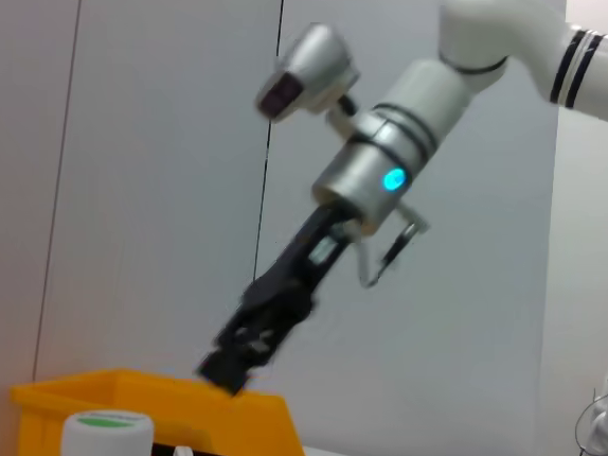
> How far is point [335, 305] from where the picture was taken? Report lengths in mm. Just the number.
904
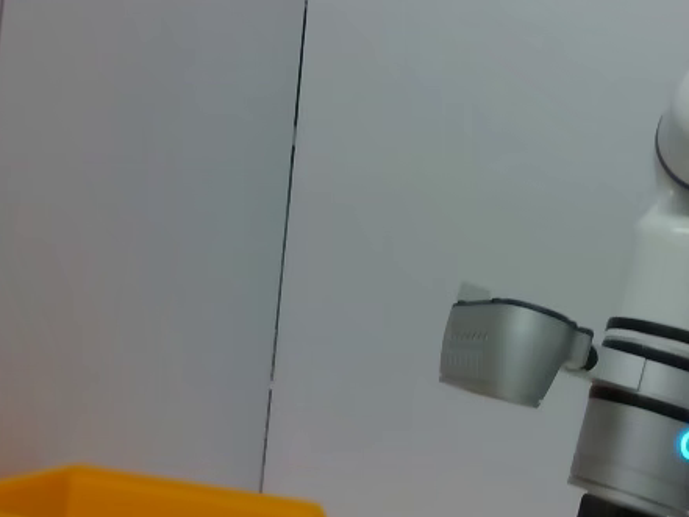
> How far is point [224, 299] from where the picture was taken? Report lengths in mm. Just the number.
856
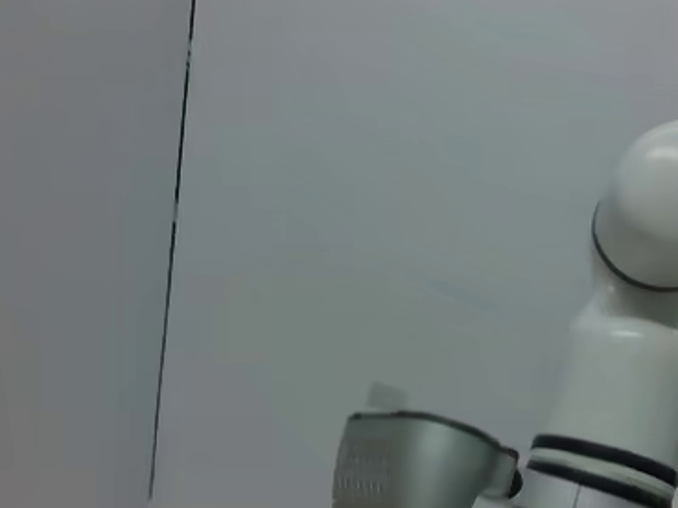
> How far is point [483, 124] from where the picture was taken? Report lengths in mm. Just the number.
904
